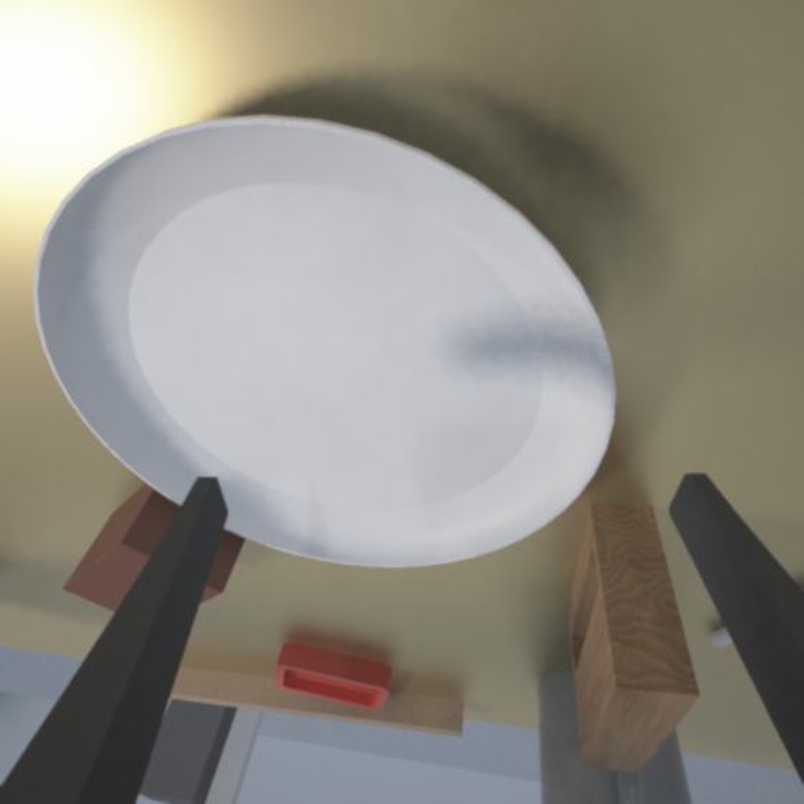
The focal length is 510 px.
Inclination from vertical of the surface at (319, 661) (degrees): 0
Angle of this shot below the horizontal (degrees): 46
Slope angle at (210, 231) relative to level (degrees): 0
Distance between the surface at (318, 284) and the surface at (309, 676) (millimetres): 316
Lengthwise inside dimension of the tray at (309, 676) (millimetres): 64
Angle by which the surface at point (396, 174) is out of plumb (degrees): 62
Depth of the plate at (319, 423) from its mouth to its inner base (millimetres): 15
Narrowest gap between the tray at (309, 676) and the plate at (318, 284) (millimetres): 157
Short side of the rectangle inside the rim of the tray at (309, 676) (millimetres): 39
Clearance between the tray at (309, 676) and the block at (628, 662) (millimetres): 144
